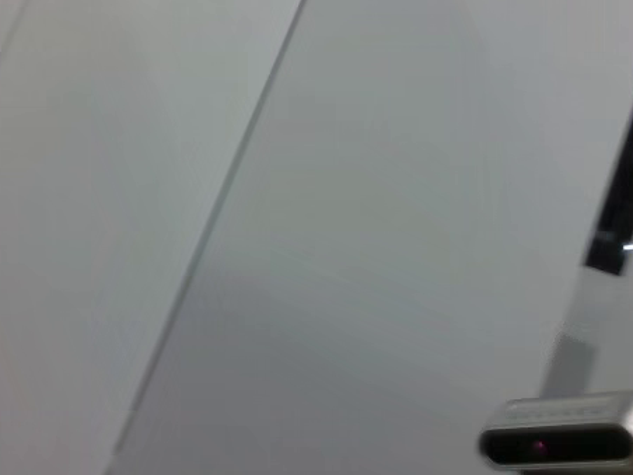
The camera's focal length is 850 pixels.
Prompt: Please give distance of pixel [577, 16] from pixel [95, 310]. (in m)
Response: Estimated: 0.597 metres.

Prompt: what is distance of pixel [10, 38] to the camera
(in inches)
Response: That's 24.9 inches.

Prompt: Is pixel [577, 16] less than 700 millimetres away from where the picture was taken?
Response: No

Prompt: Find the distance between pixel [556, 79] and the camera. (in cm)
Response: The camera is 93.2 centimetres from pixel [556, 79].

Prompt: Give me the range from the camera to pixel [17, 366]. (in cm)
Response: 74.1 centimetres from the camera.

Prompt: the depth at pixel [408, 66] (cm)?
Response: Approximately 95.4 centimetres.

